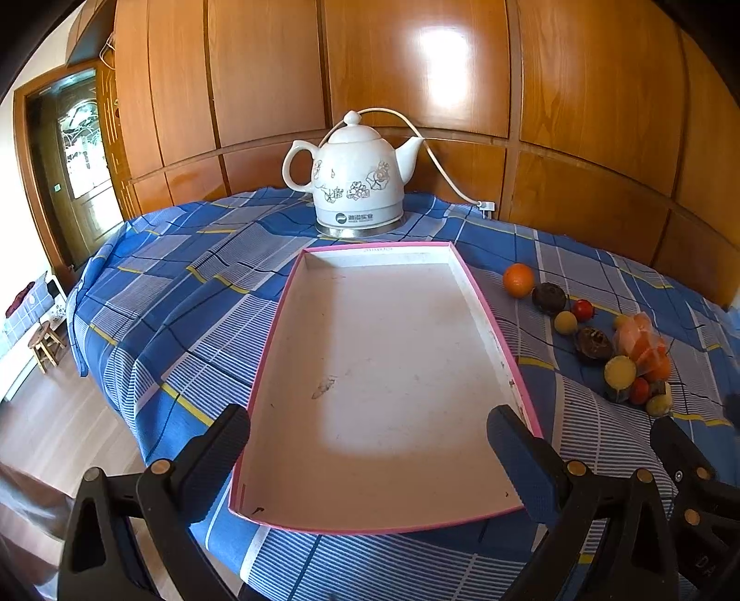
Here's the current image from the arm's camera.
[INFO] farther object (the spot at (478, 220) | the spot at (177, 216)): The spot at (177, 216)
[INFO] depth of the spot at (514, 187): 45.5 centimetres
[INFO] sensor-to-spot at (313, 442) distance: 18.4 centimetres
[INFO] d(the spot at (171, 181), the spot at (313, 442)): 112.1 centimetres
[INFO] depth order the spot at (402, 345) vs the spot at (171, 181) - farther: The spot at (171, 181)
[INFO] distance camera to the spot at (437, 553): 12.5 centimetres
